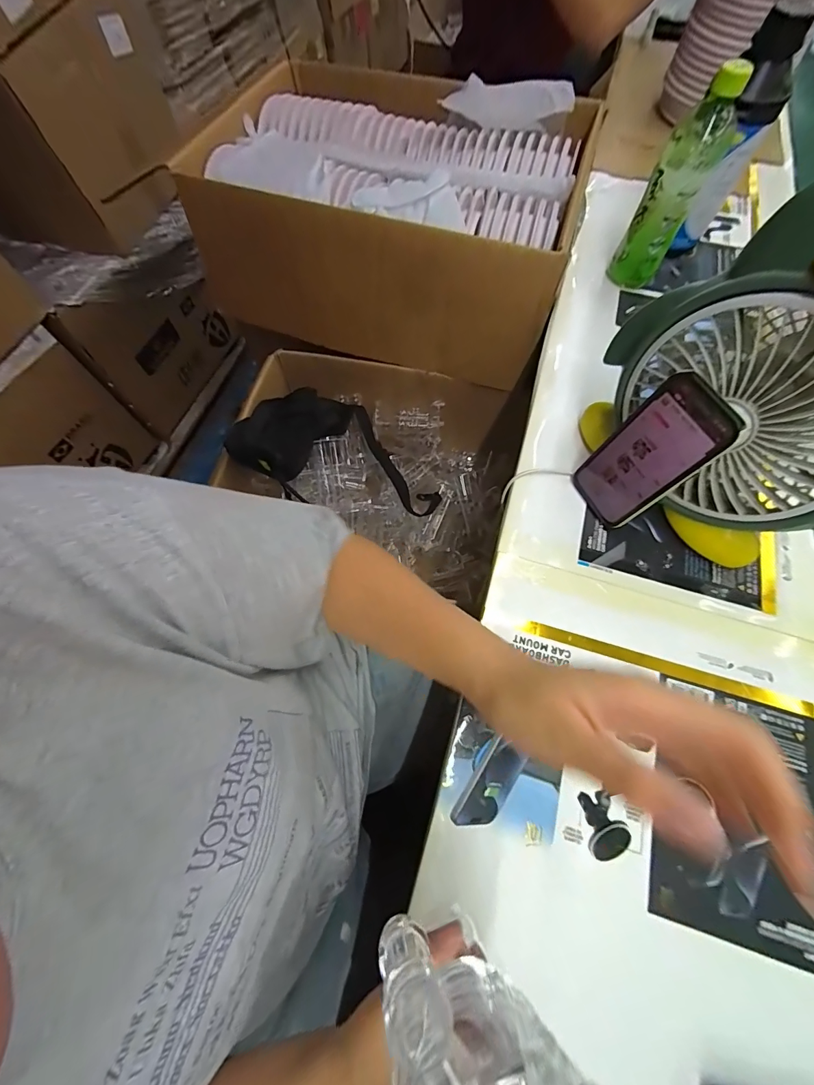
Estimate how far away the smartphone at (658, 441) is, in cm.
36.3
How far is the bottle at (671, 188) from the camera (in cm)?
47.9
